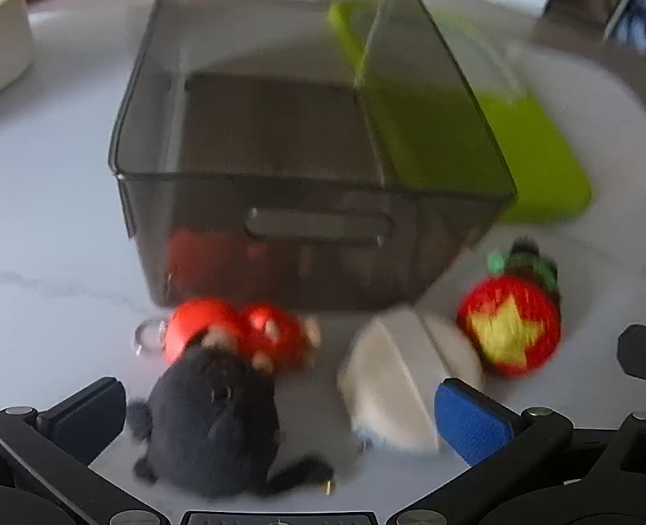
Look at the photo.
Depth of pixel (282, 50) from the viewer? Round it. Write numbers in words.
=> Forty-seven centimetres
how far between pixel (269, 132) and pixel (127, 150)
Round it. Write numbers in words.
=> Twenty-two centimetres
Is distance camera to pixel (610, 370) smaller than 17 centimetres? Write 1 for yes and 0 for no.
=> 0
What is the Euclidean distance between pixel (166, 215) and pixel (353, 266)? Round it. Write numbers in words.
=> Twelve centimetres
depth check: pixel (555, 1) vs pixel (353, 266), which is farther
=> Pixel (555, 1)
